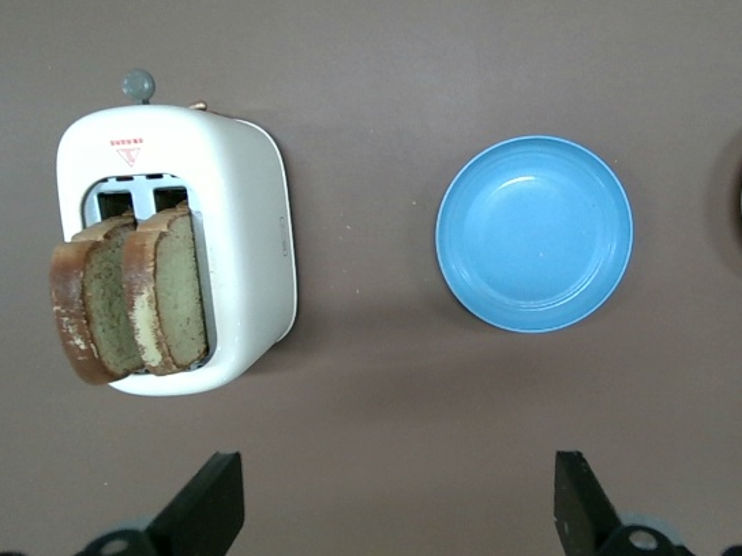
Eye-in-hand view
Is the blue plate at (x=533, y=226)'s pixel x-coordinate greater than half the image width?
yes

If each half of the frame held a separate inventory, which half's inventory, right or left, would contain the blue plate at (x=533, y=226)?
right

